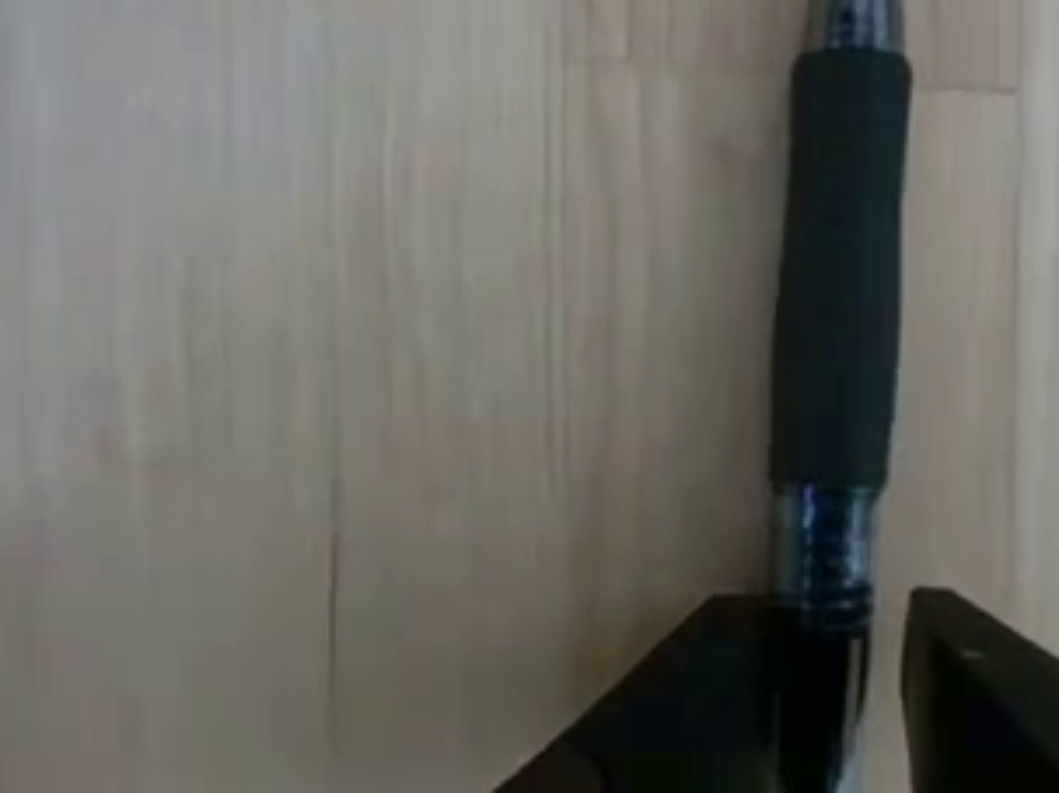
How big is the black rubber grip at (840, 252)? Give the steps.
True size ≈ 3.1 cm
Opposite edges: (828, 483), (851, 50)
Apparent size = √((851 − 828)² + (483 − 50)²) = 434 px
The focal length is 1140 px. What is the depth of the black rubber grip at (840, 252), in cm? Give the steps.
Depth = focal length × true size ÷ apparent size = 1140 × 3.1 ÷ 434 = 8.1 cm
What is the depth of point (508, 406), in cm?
8.1
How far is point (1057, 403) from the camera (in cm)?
9.4
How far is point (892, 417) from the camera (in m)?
0.09
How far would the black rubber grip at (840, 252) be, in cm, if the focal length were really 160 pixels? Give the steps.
Depth = focal length × true size ÷ apparent size = 160 × 3.1 ÷ 434 = 1.1 cm
